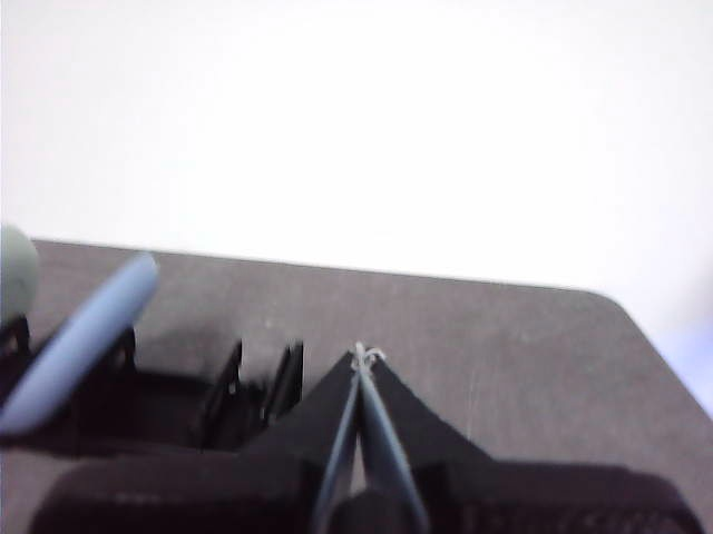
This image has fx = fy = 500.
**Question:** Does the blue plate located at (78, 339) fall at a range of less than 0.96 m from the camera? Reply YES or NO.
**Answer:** YES

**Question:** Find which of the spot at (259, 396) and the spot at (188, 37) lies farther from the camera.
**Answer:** The spot at (188, 37)

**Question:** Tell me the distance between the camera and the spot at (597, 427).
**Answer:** Approx. 0.551 m

